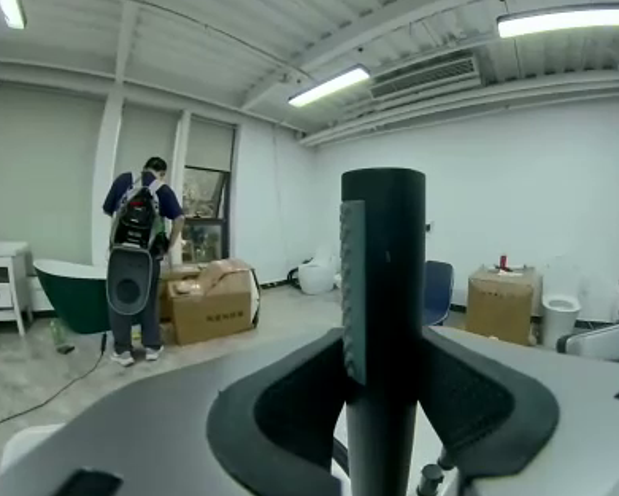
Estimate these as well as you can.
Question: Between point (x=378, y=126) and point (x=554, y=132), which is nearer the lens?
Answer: Point (x=554, y=132)

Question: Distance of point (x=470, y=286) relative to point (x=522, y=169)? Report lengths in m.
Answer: Approximately 1.50 meters

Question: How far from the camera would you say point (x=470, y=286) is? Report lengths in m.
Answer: Approximately 1.78 meters

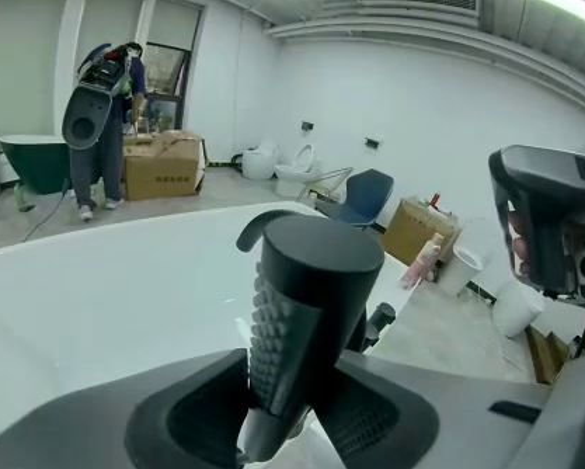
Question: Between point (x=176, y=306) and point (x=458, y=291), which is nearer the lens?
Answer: Point (x=176, y=306)

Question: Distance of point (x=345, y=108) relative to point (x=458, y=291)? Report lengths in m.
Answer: Approximately 2.71 meters

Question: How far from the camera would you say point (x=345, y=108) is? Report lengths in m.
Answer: Approximately 2.79 meters

